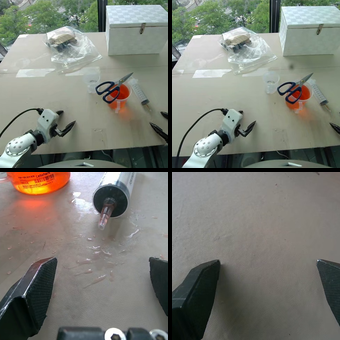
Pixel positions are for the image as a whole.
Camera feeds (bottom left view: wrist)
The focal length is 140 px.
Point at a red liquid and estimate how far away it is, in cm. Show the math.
Location: (38, 180)
Opposite edges: (11, 183), (66, 183)
Size in the image = 66 - 11 = 55 px
True size ≈ 6.8 cm
Distance from the camera = focal length * true size / size in the image = 140 * 6.8 / 55 = 17.3 cm
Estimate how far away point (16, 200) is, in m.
0.18
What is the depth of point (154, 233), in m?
0.13
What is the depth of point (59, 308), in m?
0.09
